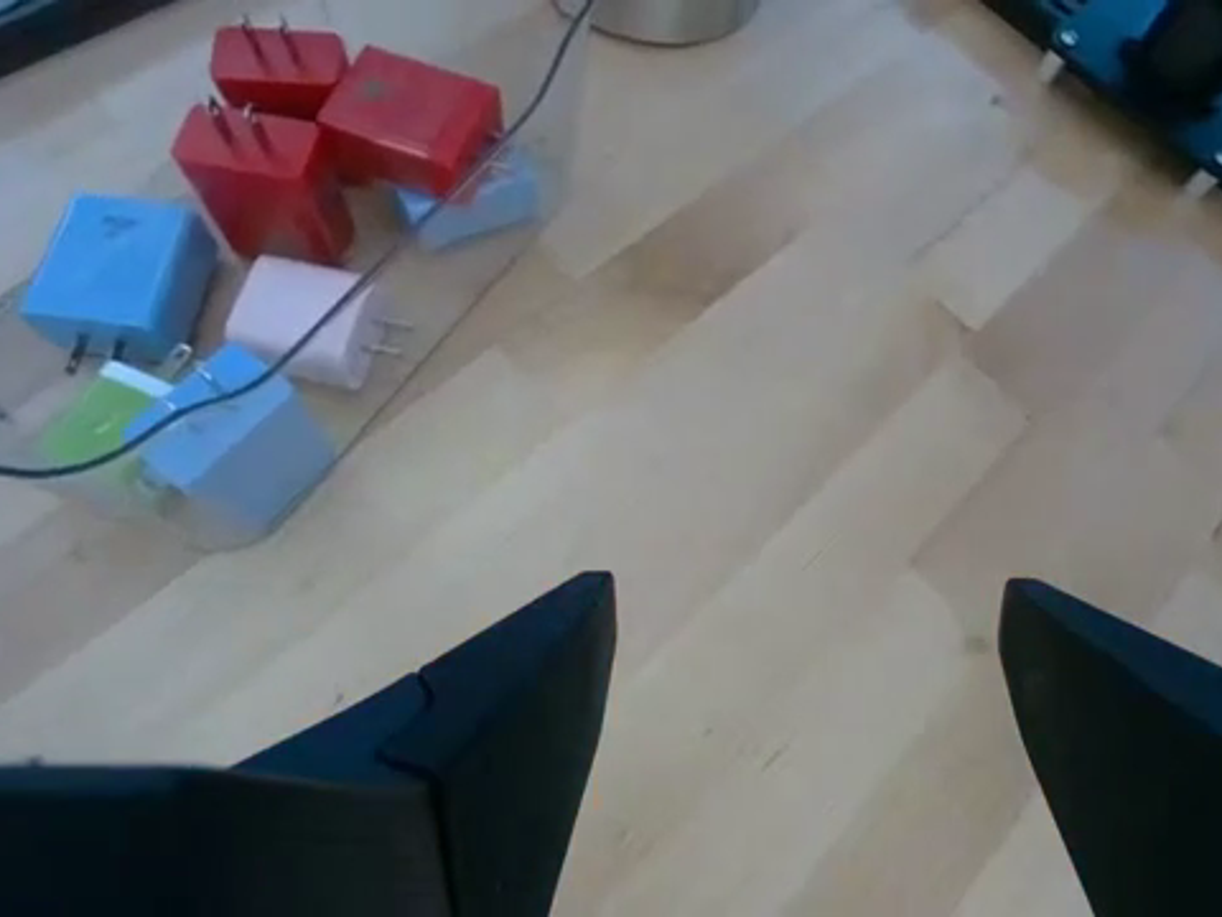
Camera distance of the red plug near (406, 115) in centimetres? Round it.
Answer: Approx. 32 cm
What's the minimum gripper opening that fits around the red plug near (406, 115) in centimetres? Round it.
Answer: Approx. 6 cm
